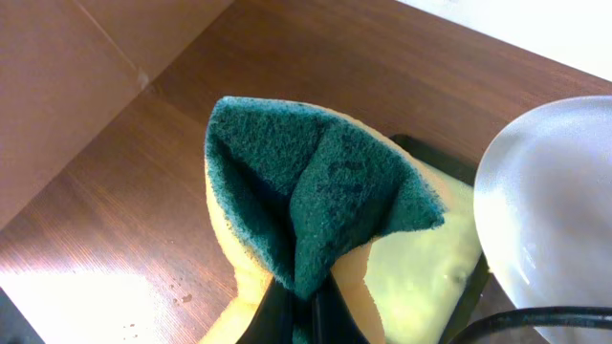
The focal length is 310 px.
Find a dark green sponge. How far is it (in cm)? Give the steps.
Location: (317, 189)
Edges: (228, 219), (373, 137)
Size in pixels = sqrt((373 - 228)**2 + (219 - 137)**2) = 167 px
Actual size ~ 4.6 cm
Depth = focal length * actual size / size in pixels = 310 * 4.6 / 167 = 8.5 cm
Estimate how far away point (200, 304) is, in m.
0.424
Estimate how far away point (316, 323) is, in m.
0.061
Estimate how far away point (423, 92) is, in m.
0.520
